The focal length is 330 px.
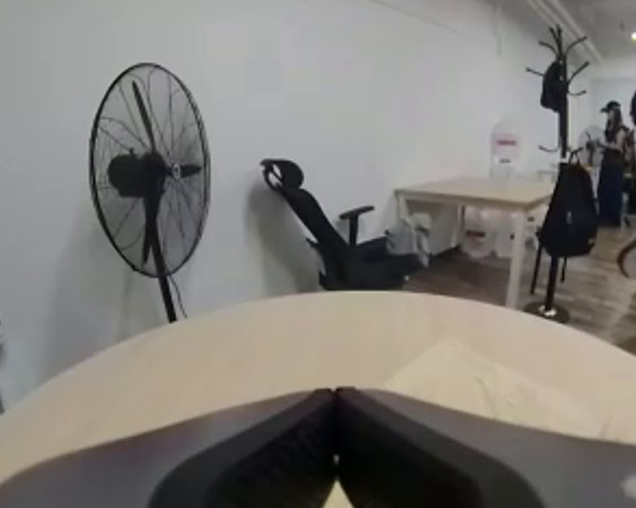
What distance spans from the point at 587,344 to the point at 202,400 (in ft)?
1.904

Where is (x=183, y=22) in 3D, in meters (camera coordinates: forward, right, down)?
(1.270, -0.648, -1.087)

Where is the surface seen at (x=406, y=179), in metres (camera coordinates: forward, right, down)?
(2.355, 0.671, -0.562)

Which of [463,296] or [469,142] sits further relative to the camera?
[469,142]

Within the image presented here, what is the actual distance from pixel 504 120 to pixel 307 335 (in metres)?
3.401

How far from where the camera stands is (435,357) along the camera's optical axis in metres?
0.464

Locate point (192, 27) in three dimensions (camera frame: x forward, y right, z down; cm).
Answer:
(129.9, -61.2, -107.8)

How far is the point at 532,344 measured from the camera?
1.478 ft

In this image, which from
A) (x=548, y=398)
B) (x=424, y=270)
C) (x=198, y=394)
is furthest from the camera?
(x=424, y=270)

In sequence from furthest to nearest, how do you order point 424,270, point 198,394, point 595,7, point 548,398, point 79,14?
point 595,7 → point 424,270 → point 79,14 → point 198,394 → point 548,398

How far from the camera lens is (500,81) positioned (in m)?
2.962

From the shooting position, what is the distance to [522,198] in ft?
5.326

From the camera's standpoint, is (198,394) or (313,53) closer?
(198,394)

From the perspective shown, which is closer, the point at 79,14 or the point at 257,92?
the point at 79,14

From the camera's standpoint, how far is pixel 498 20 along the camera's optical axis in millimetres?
2779

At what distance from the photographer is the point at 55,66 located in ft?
3.342

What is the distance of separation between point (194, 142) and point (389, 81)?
57.95 inches

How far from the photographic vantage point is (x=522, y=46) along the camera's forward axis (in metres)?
3.184

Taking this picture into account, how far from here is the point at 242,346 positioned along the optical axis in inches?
21.32

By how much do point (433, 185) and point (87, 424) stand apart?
2395 mm

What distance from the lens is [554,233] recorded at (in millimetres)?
1442

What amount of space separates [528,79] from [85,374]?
4908 mm

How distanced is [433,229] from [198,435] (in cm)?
276.7
